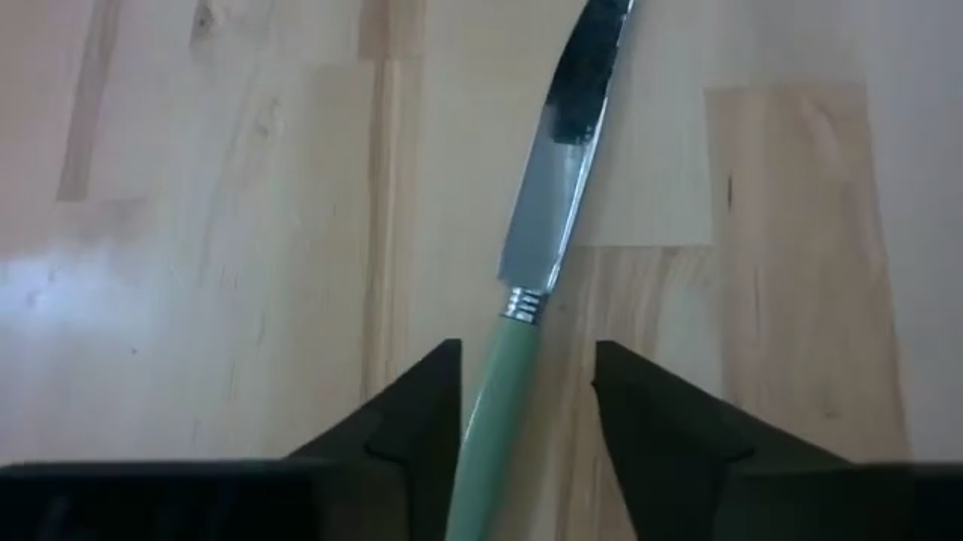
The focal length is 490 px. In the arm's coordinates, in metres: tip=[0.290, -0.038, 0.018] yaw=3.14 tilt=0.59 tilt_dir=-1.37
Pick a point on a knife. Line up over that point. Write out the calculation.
Knife: at (574, 111)
Where the gripper would land: (535, 364)
Offset right in the image ≈ 0.014 m
Offset up in the image ≈ 0.075 m
Image right, in the arm's axes = (cos(yaw), sin(yaw)) = (cos(3.14), sin(3.14)) = (-1.000, 0.002)
Image up, in the arm's axes = (-sin(yaw), cos(yaw)) = (-0.002, -1.000)
Move = offset right × image right + offset up × image up = 0.014 × (-1.000, 0.002) + 0.075 × (-0.002, -1.000) = (-0.014, -0.075) m
Target = tip + move = (0.290, -0.038) + (-0.014, -0.075) = (0.276, -0.113) m
Length of the move = √((-0.014)² + (-0.075)²) = 0.076 m
Lined up already (within 0.02 m)? 0.076 ≥ 0.02, so no
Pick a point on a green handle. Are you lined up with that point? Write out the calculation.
Green handle: at (486, 444)
Where the gripper would land: (535, 364)
Offset right in the image ≈ -0.013 m
Offset up in the image ≈ -0.021 m
Image right, in the arm's axes = (cos(yaw), sin(yaw)) = (cos(3.14), sin(3.14)) = (-1.000, 0.002)
Image up, in the arm's axes = (-sin(yaw), cos(yaw)) = (-0.002, -1.000)
Move = offset right × image right + offset up × image up = -0.013 × (-1.000, 0.002) + (-0.021) × (-0.002, -1.000) = (0.013, 0.021) m
Target = tip + move = (0.290, -0.038) + (0.013, 0.021) = (0.303, -0.017) m
Length of the move = √(0.013² + 0.021²) = 0.025 m
Lined up (within 0.02 m)? 0.025 ≥ 0.02, so no
